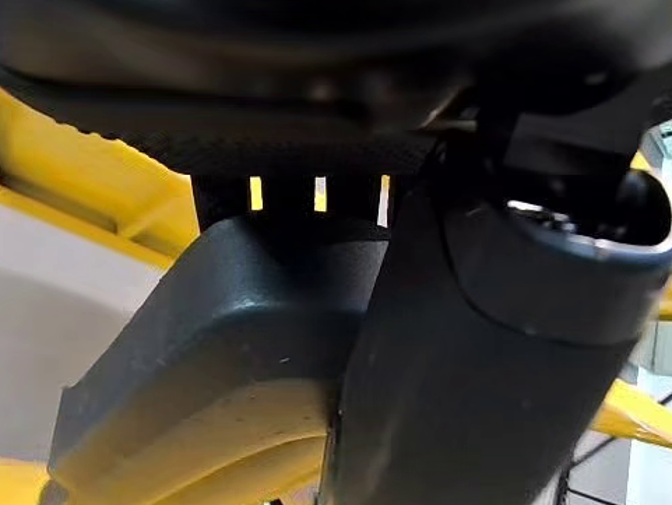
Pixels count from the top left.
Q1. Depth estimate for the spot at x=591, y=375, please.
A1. I'd say 69 millimeters.

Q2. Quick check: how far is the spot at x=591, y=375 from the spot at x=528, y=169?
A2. Somewhere around 35 millimeters.

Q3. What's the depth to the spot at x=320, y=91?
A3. Estimated at 61 millimeters.

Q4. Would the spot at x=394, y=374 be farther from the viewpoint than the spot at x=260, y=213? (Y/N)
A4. N

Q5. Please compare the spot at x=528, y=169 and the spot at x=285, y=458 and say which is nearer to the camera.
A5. The spot at x=528, y=169, it seems.

